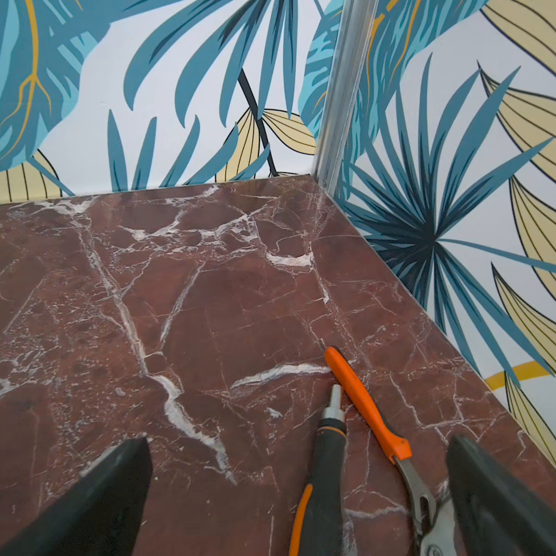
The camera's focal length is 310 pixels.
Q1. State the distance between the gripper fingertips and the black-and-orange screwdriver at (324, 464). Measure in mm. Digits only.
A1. 168

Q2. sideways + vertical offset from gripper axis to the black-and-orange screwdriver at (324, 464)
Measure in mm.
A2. right by 20, down by 139

